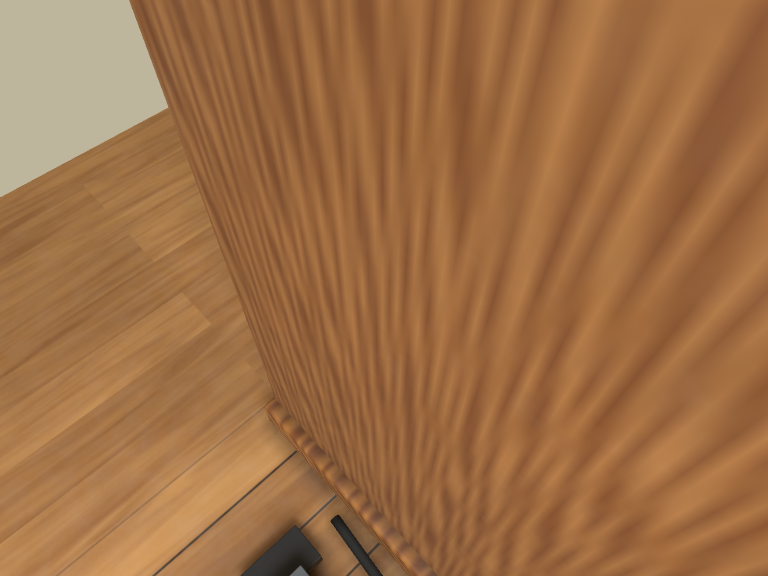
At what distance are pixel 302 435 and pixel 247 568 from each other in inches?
10.66

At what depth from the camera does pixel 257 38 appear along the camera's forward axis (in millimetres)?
408

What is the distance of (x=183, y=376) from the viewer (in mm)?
1404

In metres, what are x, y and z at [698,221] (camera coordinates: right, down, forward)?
(0.121, -0.026, 0.233)

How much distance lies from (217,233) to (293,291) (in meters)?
0.176

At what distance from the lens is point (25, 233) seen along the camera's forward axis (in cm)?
163.9

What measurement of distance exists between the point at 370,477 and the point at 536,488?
55.5 centimetres

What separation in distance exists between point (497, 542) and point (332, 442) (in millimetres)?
460

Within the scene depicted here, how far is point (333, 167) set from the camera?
0.438 metres

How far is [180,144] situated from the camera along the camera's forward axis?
1831 mm

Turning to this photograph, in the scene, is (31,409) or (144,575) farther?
(31,409)

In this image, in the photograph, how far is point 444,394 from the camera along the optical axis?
0.540 meters

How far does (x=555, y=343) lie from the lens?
358 millimetres

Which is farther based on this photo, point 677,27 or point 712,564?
point 712,564

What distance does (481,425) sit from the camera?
1.702ft

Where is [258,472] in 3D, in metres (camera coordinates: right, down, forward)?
(-0.267, 0.392, 1.281)

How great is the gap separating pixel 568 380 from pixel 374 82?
0.212 meters

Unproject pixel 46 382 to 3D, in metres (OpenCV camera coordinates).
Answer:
(-0.781, 0.219, 1.395)

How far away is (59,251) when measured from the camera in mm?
1605

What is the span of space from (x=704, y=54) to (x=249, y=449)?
1257 mm

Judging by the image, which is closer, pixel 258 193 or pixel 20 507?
pixel 258 193

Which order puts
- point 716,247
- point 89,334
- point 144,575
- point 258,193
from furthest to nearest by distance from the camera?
point 89,334 > point 144,575 > point 258,193 > point 716,247

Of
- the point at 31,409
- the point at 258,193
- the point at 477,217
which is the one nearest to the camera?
the point at 477,217
